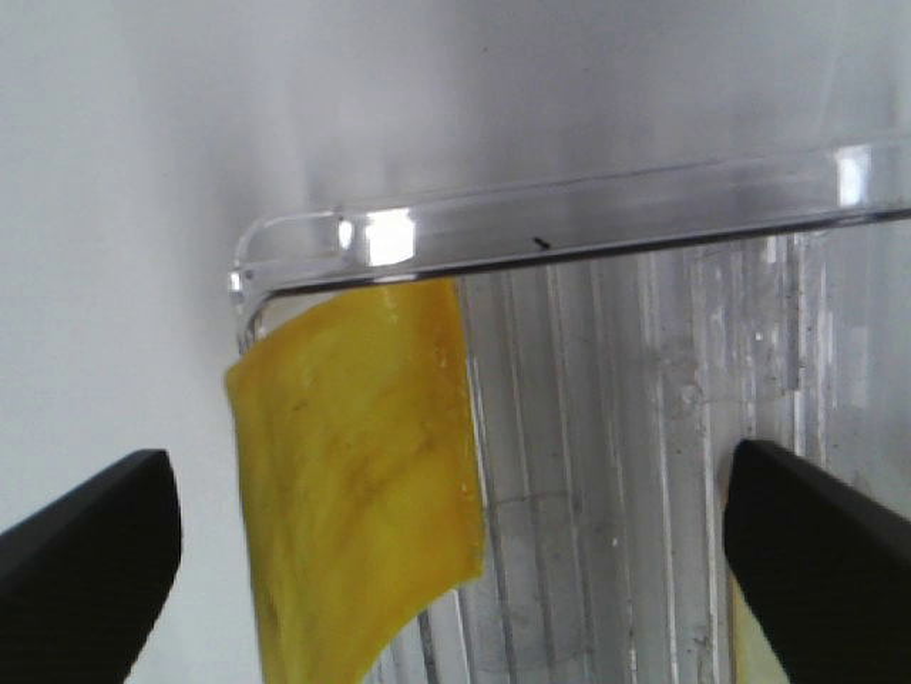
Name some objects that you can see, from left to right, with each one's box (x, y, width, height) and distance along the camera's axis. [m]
1. yellow cloth: [226, 281, 258, 403], 0.159 m
2. clear plastic bin: [231, 138, 680, 546], 0.175 m

